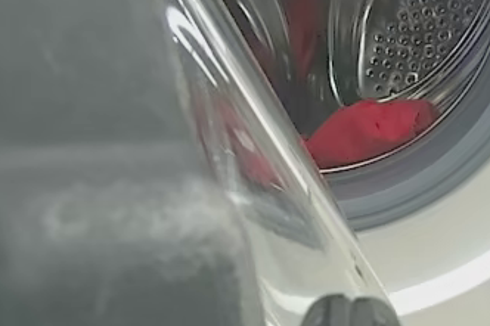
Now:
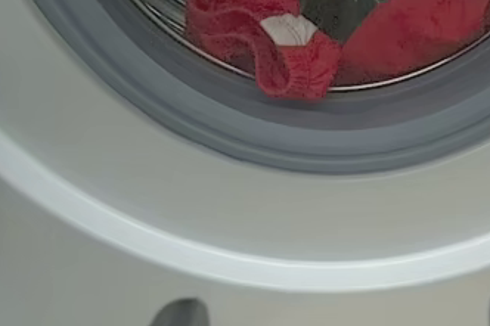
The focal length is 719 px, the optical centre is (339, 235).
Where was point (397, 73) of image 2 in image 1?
[348, 160]
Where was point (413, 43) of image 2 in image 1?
[361, 140]
